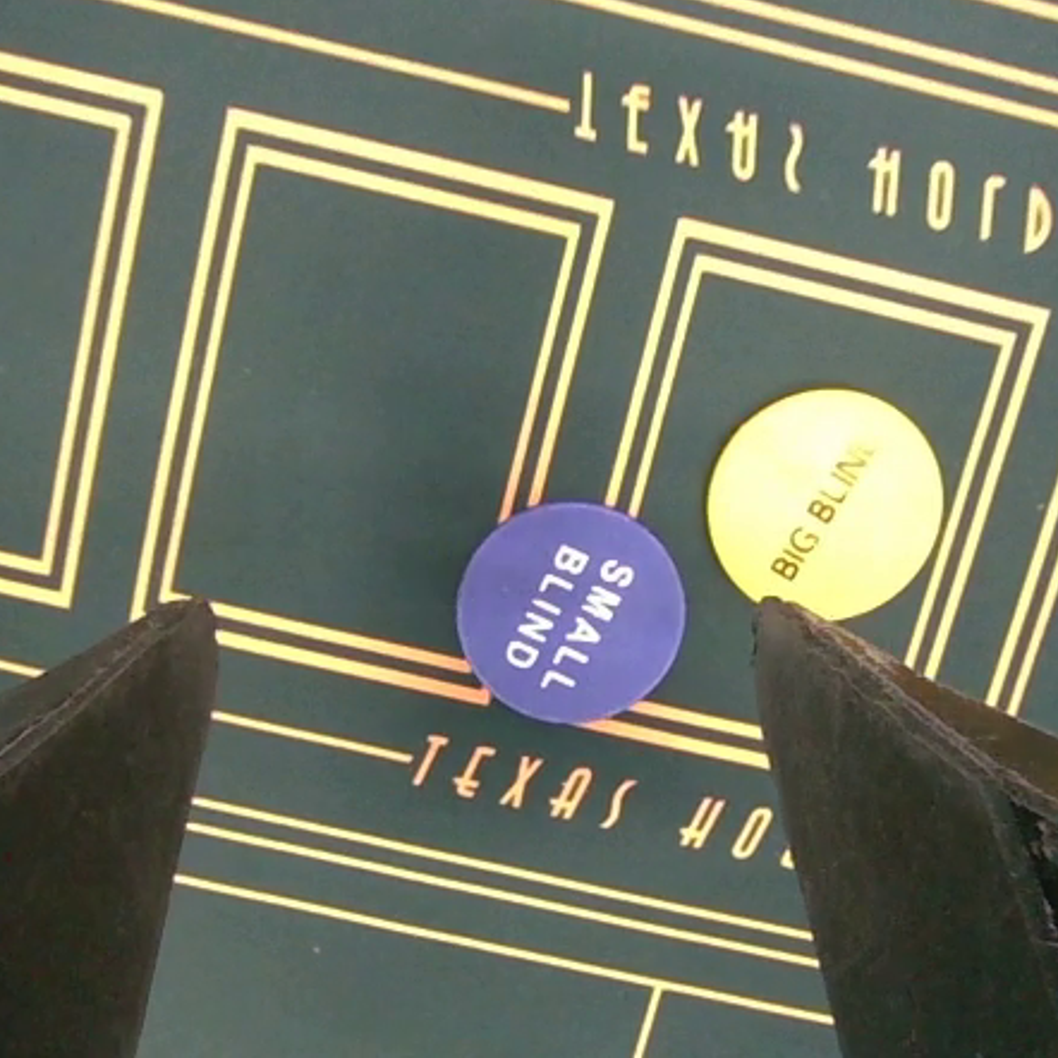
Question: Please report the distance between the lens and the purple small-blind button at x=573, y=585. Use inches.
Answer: 9 inches

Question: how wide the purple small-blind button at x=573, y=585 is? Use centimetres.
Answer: 5 centimetres

